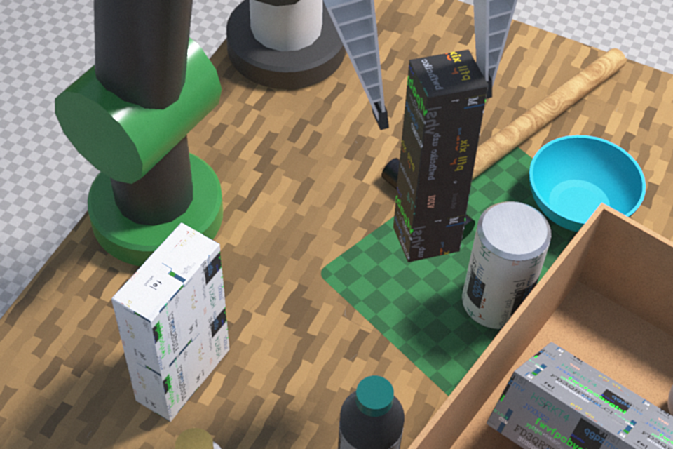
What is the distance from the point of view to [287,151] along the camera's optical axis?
47.32 inches

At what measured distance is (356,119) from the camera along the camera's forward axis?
1.233 metres

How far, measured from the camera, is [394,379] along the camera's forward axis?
1038 millimetres

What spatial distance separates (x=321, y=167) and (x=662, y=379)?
0.409 m

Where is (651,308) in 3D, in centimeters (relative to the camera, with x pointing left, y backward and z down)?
(-30.1, -106.3, 8.0)

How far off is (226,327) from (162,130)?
0.188 m

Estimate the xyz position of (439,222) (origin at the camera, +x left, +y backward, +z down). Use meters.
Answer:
(-0.078, -0.843, -0.002)

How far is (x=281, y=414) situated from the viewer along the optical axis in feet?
3.322

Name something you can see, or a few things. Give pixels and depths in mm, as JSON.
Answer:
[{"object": "box", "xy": [173, 320], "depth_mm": 906}, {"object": "bottle", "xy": [371, 417], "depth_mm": 885}]

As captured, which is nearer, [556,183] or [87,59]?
[556,183]

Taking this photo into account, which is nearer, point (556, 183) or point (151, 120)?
point (151, 120)

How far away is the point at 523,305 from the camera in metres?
0.948

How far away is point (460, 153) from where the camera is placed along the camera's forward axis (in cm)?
79.0

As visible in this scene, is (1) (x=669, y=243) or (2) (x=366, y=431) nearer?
(2) (x=366, y=431)

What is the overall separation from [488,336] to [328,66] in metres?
0.372

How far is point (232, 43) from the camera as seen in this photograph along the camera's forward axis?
1252 mm

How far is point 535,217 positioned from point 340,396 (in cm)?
24.1

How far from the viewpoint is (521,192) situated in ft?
3.861
